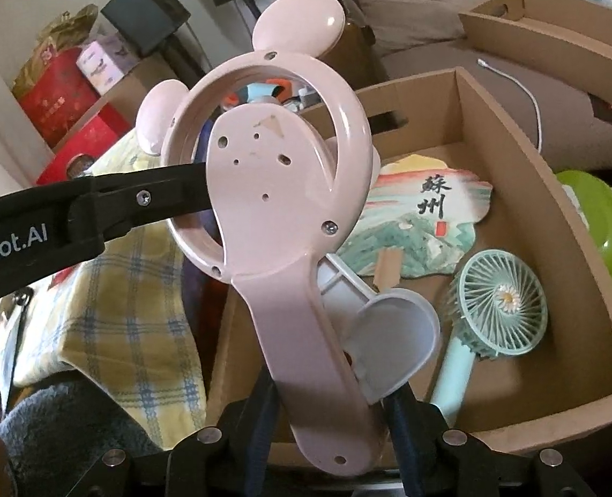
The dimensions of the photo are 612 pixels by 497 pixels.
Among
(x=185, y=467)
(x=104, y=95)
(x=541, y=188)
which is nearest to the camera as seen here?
(x=185, y=467)

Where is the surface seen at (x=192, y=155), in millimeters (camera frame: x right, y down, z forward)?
(-47, -40, 128)

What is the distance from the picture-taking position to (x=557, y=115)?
0.354 m

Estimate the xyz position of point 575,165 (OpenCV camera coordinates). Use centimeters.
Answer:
(40.1, -14.3, 36.6)

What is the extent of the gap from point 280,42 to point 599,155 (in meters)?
0.530

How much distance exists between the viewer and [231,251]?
10.7 centimetres

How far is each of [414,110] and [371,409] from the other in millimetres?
383

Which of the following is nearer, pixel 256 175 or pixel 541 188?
pixel 256 175

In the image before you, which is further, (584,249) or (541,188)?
(541,188)

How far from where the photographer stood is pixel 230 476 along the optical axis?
0.202ft

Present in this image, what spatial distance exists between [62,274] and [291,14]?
237 millimetres

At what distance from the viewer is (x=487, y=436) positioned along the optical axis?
0.109 metres

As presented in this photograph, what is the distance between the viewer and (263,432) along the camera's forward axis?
0.263 ft

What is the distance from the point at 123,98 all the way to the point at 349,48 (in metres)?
0.661

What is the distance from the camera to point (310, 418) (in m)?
0.099

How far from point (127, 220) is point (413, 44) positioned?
77.5cm

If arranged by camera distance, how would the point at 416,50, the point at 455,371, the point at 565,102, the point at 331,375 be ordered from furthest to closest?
the point at 416,50 → the point at 565,102 → the point at 455,371 → the point at 331,375

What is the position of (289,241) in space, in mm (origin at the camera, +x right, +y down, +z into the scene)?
(-5, -2, 98)

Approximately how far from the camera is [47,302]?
206mm

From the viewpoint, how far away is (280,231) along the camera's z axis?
0.098m

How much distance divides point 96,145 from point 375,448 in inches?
36.04

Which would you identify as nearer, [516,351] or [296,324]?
[296,324]

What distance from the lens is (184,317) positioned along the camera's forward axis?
213mm
